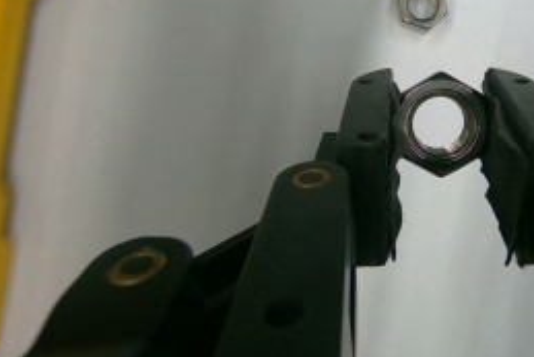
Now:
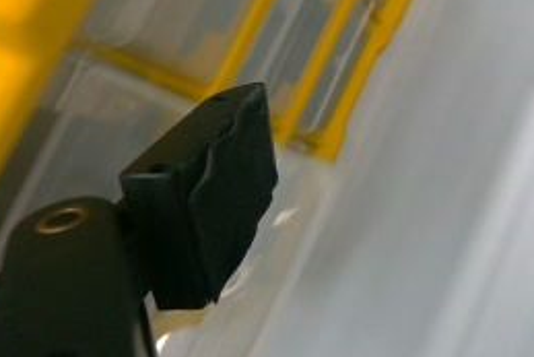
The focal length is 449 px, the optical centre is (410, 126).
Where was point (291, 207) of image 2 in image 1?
out of view
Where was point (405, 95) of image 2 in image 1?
[123, 80]
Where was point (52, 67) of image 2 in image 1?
out of view
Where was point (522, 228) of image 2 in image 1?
[401, 280]
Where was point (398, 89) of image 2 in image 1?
[107, 69]
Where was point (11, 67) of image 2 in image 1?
out of view
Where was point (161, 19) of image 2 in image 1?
out of view
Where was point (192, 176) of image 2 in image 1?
on the gripper
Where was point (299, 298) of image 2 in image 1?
out of view
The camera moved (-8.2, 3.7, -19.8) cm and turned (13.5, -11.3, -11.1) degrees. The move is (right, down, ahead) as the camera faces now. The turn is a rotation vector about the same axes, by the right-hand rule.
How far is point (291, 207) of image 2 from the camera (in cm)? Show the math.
In image 1: out of view, so can't triangulate
Depth ≈ 39.1 cm
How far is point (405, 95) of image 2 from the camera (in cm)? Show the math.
In image 1: (123, 80)
Lens distortion: small
Corrected for the turn = (123, 80) rotated by (-13.5, 11.3, 11.1) degrees = (239, 144)
Shift in x = 239 - 405 = -166 px
Pixels from centre = 239 - 410 = -171 px
Depth = (focal length · move right - pixels from centre · move ahead) / shift = (449 · (-8.2) - (-171) · (-19.8)) / (-166) = (-3681.8 - 3385.8) / (-166) = -7067.6 / (-166) = 42.6 cm
